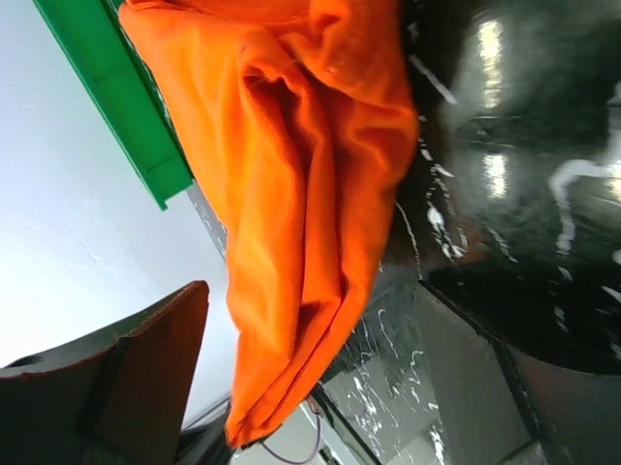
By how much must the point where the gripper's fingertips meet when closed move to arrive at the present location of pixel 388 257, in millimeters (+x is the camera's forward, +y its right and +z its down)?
(14, 34, -11)

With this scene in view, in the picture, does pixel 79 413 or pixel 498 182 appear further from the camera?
pixel 498 182

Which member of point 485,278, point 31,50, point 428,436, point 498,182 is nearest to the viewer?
point 498,182

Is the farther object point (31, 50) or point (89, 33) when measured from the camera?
point (31, 50)

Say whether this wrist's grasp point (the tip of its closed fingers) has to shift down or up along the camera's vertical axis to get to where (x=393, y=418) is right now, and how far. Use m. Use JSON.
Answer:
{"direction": "down", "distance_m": 0.125}

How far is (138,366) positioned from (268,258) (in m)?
0.069

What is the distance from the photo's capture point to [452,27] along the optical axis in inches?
3.21

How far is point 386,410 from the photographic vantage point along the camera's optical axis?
303 millimetres

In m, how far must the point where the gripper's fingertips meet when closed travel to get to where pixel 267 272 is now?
0.019

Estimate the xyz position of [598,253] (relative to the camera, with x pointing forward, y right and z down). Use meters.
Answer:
(0.080, 0.060, 0.004)

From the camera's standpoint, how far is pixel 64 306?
74.4cm

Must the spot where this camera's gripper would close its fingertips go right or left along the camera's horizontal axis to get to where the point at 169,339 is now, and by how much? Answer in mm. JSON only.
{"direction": "left", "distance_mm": 38}

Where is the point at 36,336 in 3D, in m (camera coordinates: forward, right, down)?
(0.735, -0.544, 0.196)

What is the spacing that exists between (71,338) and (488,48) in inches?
35.87

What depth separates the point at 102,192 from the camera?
0.709 meters

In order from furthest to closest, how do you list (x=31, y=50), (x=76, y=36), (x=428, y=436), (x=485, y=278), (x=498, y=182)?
(x=31, y=50)
(x=76, y=36)
(x=428, y=436)
(x=485, y=278)
(x=498, y=182)

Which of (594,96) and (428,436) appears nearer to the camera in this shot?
(594,96)

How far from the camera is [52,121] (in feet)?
2.077

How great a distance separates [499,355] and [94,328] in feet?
2.911

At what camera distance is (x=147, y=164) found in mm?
509

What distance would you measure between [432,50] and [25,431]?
0.352 feet

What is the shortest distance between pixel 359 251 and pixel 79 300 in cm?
80.0

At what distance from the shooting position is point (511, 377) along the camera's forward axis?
73 millimetres

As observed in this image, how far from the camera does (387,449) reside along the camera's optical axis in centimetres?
38.0

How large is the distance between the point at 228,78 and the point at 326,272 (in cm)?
7.6

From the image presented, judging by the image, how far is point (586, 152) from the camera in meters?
0.072

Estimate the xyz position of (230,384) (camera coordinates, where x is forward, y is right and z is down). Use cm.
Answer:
(103.5, -23.0, 40.4)
